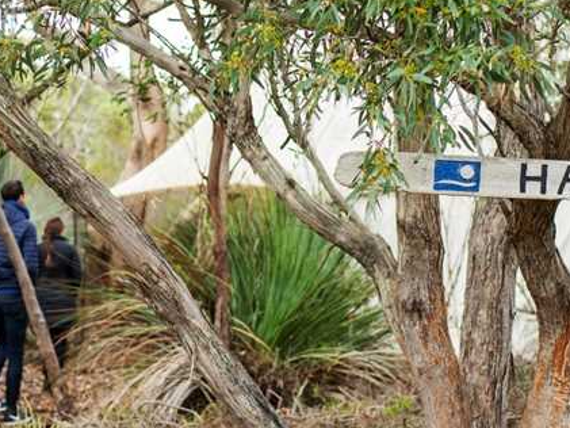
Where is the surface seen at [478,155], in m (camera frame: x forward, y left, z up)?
(5.50, -0.77, 0.23)

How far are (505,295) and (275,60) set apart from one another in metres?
1.77

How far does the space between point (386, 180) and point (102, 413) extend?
5.02m

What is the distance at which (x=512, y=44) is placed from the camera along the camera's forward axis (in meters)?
4.65

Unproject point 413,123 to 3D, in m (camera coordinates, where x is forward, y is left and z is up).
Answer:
(4.45, -0.42, 0.29)

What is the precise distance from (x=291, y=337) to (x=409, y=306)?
4.05 m

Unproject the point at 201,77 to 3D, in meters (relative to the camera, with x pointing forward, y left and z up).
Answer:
(6.24, 0.38, 0.62)

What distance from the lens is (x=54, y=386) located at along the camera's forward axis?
34.5ft

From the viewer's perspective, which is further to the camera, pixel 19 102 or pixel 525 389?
pixel 525 389

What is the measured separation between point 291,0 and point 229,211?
5331mm

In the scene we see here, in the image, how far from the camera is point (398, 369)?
9.88 metres

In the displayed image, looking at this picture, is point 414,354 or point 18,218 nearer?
point 414,354

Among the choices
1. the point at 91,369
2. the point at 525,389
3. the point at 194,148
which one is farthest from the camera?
the point at 194,148

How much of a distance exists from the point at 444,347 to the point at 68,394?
5149mm

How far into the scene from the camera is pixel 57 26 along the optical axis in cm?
598

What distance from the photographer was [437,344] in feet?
19.7

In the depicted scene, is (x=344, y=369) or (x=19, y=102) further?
(x=344, y=369)

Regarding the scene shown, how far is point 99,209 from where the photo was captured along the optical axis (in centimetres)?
577

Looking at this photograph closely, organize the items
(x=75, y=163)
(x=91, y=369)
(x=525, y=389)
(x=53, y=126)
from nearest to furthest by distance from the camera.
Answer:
(x=75, y=163)
(x=525, y=389)
(x=91, y=369)
(x=53, y=126)

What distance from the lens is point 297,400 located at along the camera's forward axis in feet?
30.6

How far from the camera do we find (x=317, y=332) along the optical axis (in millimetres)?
9987

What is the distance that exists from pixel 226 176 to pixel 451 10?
208 inches

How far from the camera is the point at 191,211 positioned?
1131cm
